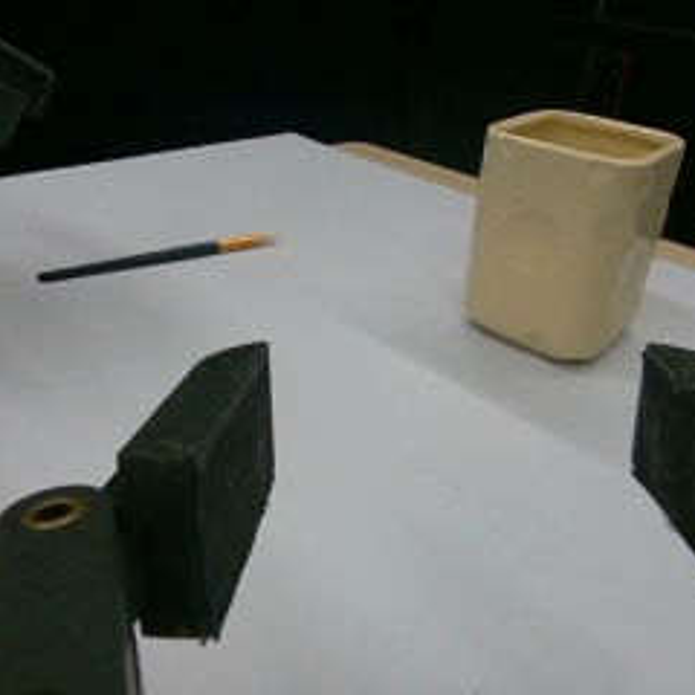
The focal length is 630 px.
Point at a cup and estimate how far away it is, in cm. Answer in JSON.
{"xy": [580, 172], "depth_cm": 27.6}
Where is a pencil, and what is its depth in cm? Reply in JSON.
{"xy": [241, 241], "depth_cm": 43.1}
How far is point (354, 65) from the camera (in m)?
1.54
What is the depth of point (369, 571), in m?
0.21
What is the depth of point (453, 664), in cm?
18.7
